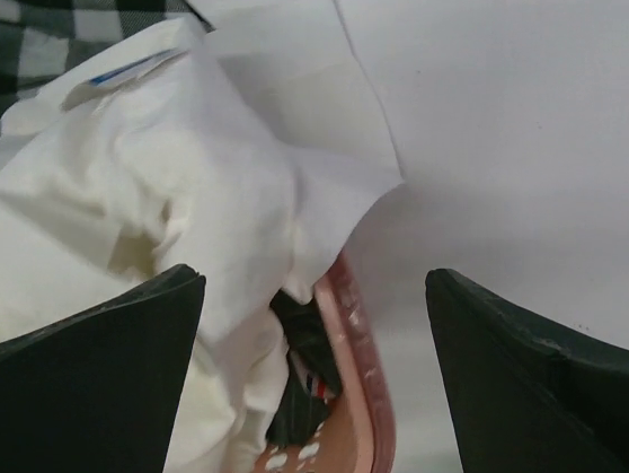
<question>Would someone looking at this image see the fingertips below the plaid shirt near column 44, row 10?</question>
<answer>Yes</answer>
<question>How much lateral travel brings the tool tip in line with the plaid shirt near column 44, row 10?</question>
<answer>Left 221 millimeters</answer>
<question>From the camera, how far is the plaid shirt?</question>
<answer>About 352 millimeters</answer>
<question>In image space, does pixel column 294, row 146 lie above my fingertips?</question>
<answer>Yes</answer>
